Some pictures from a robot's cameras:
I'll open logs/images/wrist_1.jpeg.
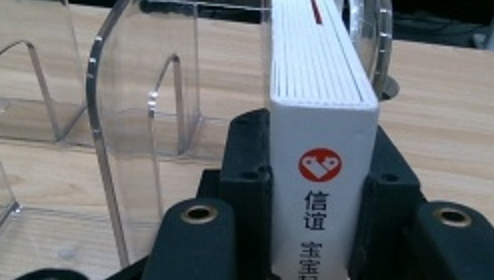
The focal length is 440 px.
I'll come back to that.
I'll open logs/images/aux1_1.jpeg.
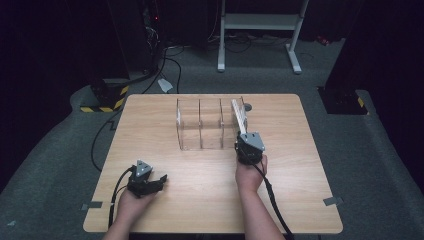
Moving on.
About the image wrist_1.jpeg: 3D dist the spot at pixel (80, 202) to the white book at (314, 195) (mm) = 195
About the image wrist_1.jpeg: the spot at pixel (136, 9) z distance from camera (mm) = 152
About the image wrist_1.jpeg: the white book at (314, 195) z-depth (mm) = 80
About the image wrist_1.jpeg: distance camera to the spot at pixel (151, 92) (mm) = 182
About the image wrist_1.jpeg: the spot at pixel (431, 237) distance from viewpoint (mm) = 67
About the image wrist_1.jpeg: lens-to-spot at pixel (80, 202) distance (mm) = 243
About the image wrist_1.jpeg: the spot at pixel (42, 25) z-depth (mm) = 238
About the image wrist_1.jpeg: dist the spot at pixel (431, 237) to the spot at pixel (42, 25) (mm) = 234
